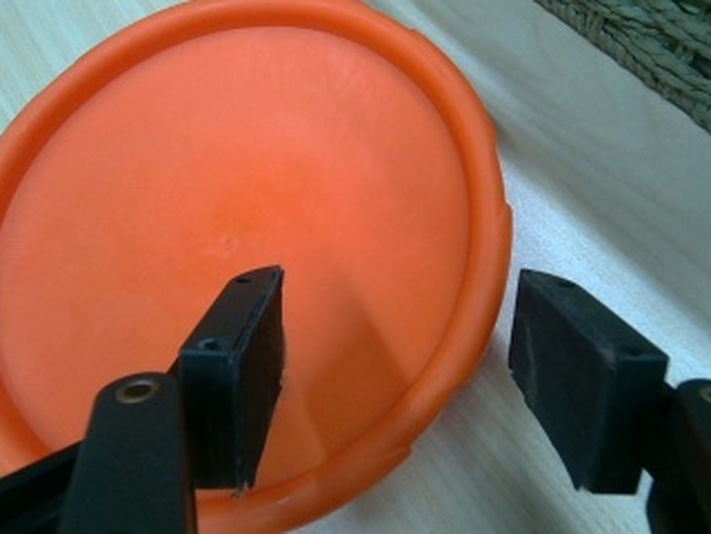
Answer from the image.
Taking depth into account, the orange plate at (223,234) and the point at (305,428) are 59 mm apart.
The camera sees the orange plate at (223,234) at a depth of 129 mm.
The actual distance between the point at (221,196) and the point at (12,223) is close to 58 mm.
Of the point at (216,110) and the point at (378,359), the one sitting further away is the point at (216,110).
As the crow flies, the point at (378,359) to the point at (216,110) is 91 mm.
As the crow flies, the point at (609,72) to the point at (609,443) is 116 mm.
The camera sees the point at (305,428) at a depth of 93 mm.
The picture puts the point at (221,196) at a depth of 134 mm.
